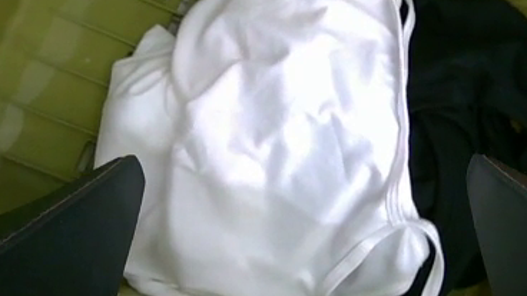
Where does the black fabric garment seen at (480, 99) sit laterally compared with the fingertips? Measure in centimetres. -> 9.8 right
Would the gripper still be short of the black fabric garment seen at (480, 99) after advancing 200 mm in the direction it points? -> no
